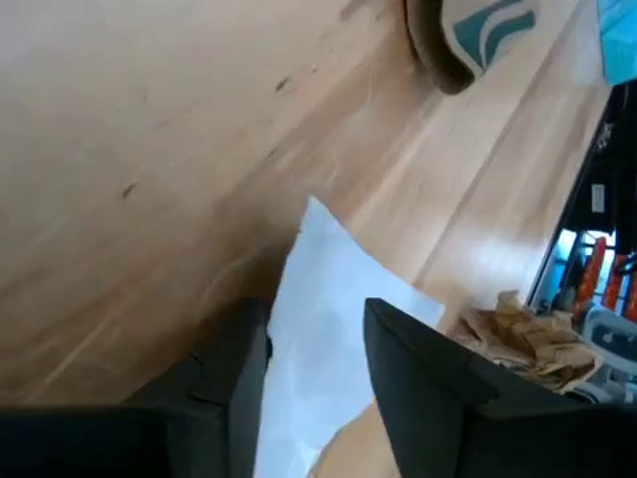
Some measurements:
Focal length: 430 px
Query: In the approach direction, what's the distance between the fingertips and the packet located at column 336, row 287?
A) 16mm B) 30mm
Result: A)
